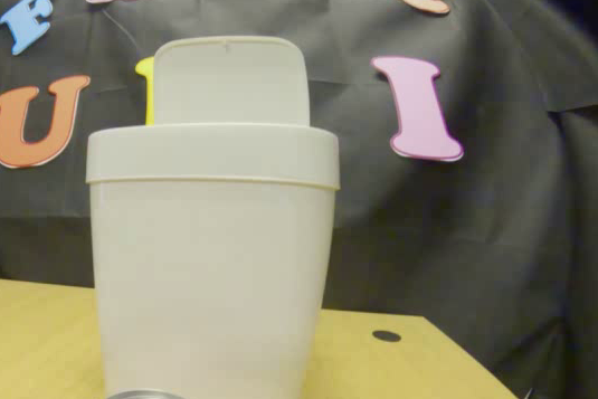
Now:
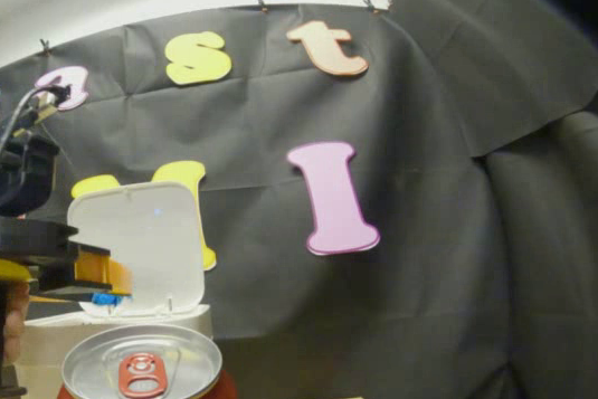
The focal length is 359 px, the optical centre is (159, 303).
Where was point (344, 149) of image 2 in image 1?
[430, 68]
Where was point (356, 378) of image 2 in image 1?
[425, 290]
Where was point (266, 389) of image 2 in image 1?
[336, 283]
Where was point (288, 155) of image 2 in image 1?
[374, 61]
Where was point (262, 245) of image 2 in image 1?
[342, 135]
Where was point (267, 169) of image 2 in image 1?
[350, 70]
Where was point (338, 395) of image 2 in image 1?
[405, 309]
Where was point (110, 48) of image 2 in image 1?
out of view
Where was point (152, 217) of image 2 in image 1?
[254, 68]
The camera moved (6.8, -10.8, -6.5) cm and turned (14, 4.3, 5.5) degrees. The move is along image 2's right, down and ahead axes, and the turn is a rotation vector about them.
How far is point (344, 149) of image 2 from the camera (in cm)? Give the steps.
Same point in image 1: (430, 68)
Lens distortion: too large to triangulate
Depth by eye ≈ 66.7 cm
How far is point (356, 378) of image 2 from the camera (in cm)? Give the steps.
Same point in image 1: (425, 290)
Lens distortion: too large to triangulate
Depth by eye ≈ 70.1 cm
